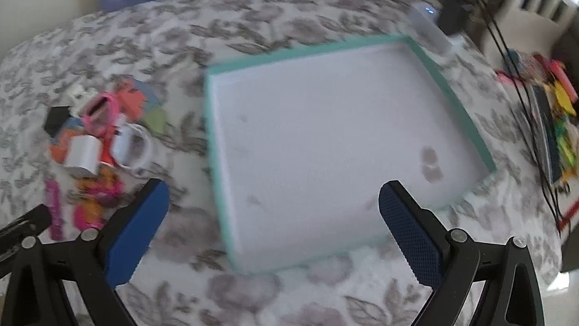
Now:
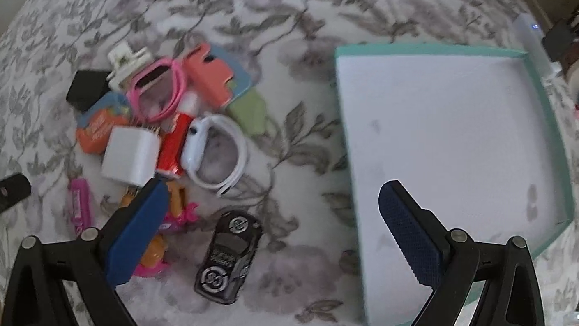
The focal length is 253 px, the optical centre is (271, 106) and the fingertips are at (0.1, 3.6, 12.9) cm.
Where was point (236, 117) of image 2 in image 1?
[145, 124]
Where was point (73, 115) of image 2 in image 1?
[48, 140]
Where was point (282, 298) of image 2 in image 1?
[180, 249]
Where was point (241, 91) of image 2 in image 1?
[150, 108]
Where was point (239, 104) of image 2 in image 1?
[147, 116]
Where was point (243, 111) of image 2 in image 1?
[149, 120]
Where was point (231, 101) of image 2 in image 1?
[143, 115]
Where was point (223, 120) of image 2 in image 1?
[138, 127]
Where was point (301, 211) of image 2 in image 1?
[189, 183]
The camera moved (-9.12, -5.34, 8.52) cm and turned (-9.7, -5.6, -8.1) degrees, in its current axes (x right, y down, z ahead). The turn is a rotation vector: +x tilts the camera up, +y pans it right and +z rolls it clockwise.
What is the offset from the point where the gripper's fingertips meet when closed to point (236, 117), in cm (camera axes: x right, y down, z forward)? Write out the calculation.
Match in image 1: (145, 124)
Lens distortion: too large to triangulate
Estimated depth ≈ 20.4 cm
Right of the camera = (x - centre x) × depth / focal length = (236 - 271) × 20.4 / 253 = -2.8 cm
Down from the camera = (y - centre y) × depth / focal length = (117 - 106) × 20.4 / 253 = 0.9 cm
Offset = (right, down, depth) - fingertips = (-2.8, 0.9, 20.4) - (0.1, 3.6, 12.9) = (-2.9, -2.7, 7.5) cm
Is that point where the fingertips would close? no
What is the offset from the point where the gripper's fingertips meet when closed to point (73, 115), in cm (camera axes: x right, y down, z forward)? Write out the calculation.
Match in image 1: (48, 140)
Lens distortion: noticeable, but triangulation still works here
Corrected for the turn = (48, 140) rotated by (9.7, 5.6, 8.1) degrees = (89, 68)
Shift in y = 68 - 115 = -47 px
Pixels from centre = 68 - 106 = -38 px
Depth = (focal length × move down - pixels from centre × move ahead) / shift = (253 × (-5.34) - (-38) × 8.52) / (-47) = (-1351.02 - (-323.76)) / (-47) = -1027.26 / (-47) = 21.9 cm
Right of the camera ≈ -22.1 cm
Down from the camera ≈ 1.1 cm
Offset = (right, down, depth) - fingertips = (-22.1, 1.1, 21.9) - (0.1, 3.6, 12.9) = (-22.2, -2.5, 9.0) cm
Is that point where the fingertips would close? no
